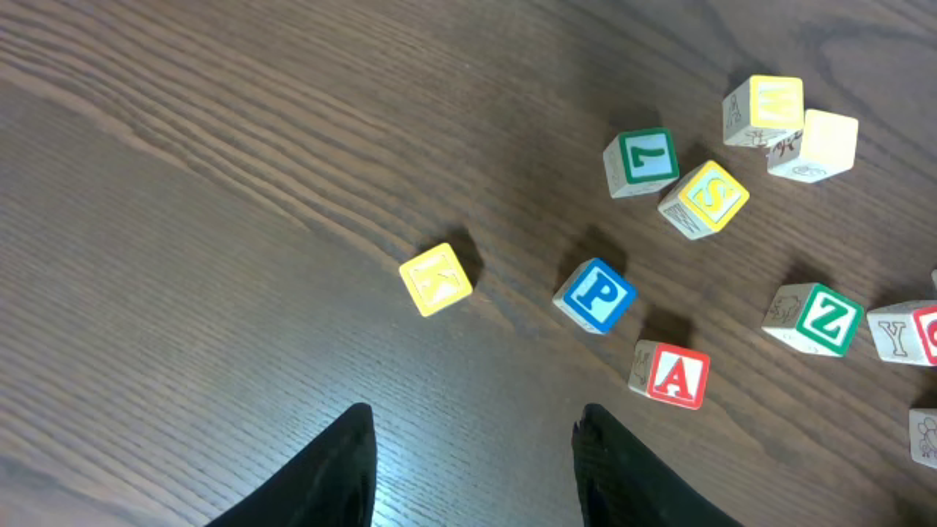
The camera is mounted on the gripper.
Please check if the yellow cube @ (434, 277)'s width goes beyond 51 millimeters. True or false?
false
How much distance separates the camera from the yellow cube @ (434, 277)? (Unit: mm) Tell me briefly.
The yellow cube @ (434, 277) sits about 251 millimeters away.
